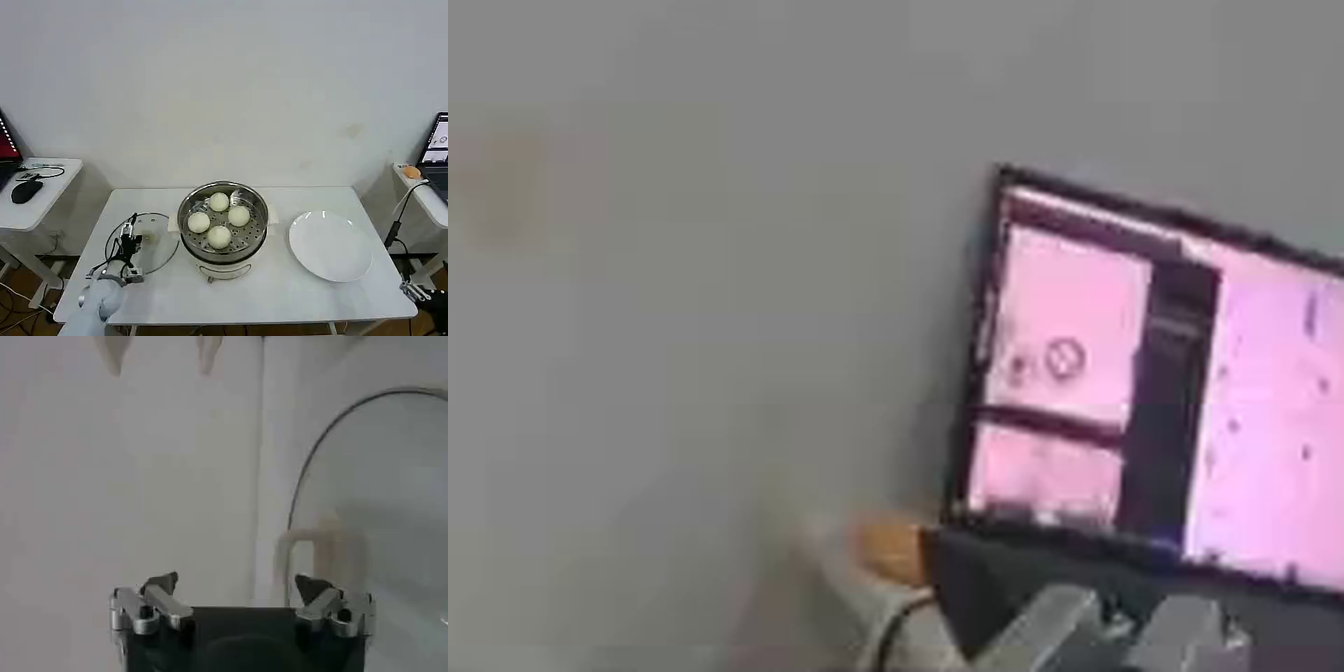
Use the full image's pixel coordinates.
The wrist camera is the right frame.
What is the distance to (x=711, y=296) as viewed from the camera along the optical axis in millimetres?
760

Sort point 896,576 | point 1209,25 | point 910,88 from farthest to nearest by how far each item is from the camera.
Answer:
1. point 1209,25
2. point 910,88
3. point 896,576

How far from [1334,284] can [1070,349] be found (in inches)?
8.55

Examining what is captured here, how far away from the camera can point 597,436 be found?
74.4 centimetres

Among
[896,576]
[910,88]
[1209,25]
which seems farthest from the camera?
[1209,25]

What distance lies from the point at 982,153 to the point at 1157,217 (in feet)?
0.43

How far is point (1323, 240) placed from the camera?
95.1 centimetres

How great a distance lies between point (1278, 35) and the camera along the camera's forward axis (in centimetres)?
90.4

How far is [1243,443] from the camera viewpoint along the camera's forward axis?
902 mm

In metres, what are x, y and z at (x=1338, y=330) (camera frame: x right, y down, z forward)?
(0.297, -0.006, 0.942)

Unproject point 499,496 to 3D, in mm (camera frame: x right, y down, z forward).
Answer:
(-240, 99, 725)

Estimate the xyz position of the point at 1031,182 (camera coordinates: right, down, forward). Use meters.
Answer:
(0.083, -0.100, 0.835)

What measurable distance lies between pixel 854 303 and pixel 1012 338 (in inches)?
4.10

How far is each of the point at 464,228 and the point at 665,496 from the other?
8.28 inches

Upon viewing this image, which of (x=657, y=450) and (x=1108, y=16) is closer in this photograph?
(x=657, y=450)

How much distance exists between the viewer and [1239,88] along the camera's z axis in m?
0.90

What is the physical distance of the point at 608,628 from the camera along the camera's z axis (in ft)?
2.52

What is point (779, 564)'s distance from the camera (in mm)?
810

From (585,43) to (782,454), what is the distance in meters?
0.29

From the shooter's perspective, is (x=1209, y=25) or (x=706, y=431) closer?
(x=706, y=431)

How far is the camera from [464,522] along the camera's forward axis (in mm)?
719

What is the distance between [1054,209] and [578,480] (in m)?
0.35
